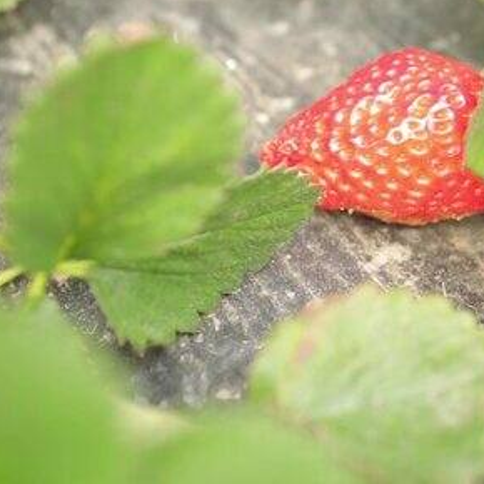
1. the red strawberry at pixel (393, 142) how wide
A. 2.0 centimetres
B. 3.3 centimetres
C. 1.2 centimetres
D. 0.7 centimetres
B
